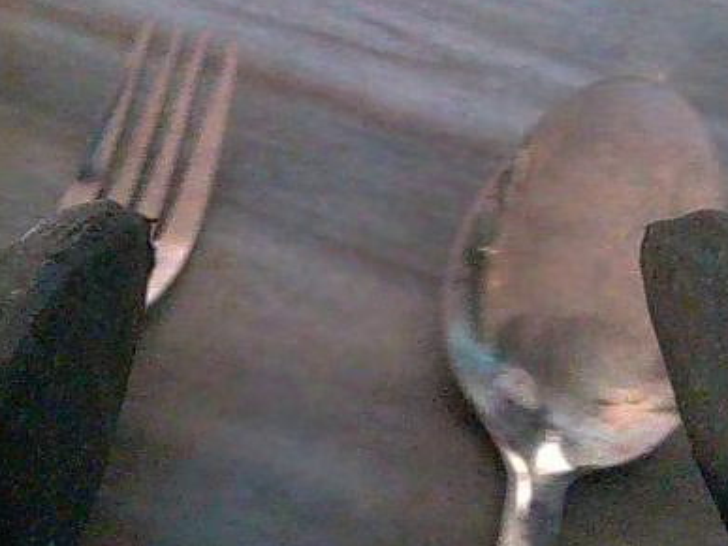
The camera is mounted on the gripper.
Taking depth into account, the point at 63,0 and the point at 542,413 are 0.14 meters apart.
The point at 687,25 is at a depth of 0.19 meters.
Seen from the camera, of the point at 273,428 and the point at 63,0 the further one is the point at 63,0.
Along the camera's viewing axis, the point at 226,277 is 0.12 meters out.
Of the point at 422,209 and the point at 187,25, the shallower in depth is the point at 422,209.
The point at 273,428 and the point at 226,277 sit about 0.03 meters from each other.
